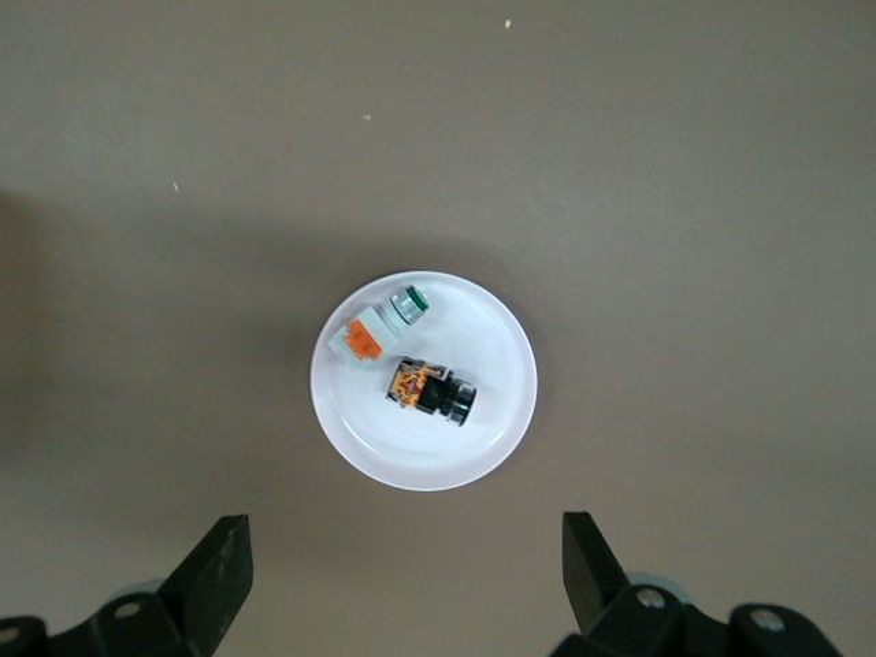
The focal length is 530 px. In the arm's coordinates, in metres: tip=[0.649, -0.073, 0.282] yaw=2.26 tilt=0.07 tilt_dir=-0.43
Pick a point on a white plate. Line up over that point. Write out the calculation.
White plate: pixel (412, 451)
Spot straight below the gripper: (445, 353)
Offset right in the picture ≈ -0.029 m
Offset up in the picture ≈ -0.086 m
Picture right, in the arm's axes = (cos(yaw), sin(yaw)) = (cos(2.26), sin(2.26)) = (-0.636, 0.772)
Picture up, in the arm's axes = (-sin(yaw), cos(yaw)) = (-0.772, -0.636)
Move = offset right × picture right + offset up × picture up = -0.029 × (-0.636, 0.772) + (-0.086) × (-0.772, -0.636) = (0.085, 0.032) m
Target = tip + move = (0.649, -0.073) + (0.085, 0.032) = (0.734, -0.041) m
Distance to move = √(0.085² + 0.032²) = 0.091 m
Lined up before the move (within 0.02 m)? 0.091 ≥ 0.02, so no
